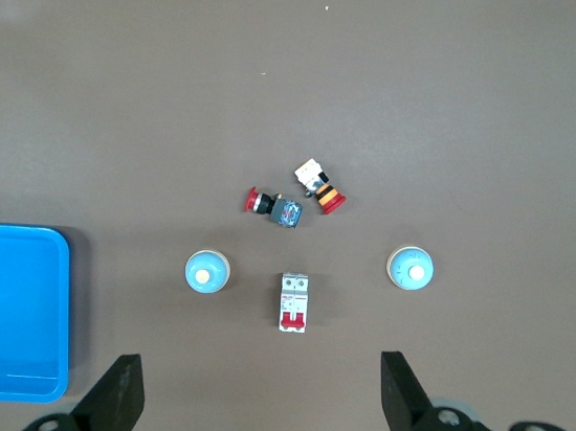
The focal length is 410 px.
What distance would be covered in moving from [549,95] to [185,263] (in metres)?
0.578

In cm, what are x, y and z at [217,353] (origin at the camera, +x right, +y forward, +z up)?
(-10.7, 61.5, -20.9)

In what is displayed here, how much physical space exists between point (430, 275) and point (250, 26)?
0.432 metres

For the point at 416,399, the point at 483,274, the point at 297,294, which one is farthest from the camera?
the point at 483,274

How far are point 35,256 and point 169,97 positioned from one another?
0.313m

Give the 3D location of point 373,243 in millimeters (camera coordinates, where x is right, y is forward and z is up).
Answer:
(125, 595, -41)

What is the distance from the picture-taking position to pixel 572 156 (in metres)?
0.576

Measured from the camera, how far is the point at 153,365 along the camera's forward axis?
620 mm

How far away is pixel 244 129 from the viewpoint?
0.585 m

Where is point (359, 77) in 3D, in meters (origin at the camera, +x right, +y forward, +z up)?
(0.102, 0.574, 0.196)

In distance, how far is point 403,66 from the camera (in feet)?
1.873

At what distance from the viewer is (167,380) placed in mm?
621

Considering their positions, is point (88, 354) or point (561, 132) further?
point (88, 354)

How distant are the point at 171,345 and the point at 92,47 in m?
0.455

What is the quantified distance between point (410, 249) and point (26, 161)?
575 mm

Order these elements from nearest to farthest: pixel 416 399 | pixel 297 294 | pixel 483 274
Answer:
pixel 416 399, pixel 297 294, pixel 483 274

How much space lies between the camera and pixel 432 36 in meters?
0.566

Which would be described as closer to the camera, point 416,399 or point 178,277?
point 416,399

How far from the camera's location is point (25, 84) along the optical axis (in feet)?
1.924

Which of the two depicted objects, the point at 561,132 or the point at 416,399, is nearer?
the point at 416,399

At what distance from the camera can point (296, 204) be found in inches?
22.25

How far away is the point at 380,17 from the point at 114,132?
0.416 metres

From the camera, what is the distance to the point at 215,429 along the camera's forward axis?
2.055ft
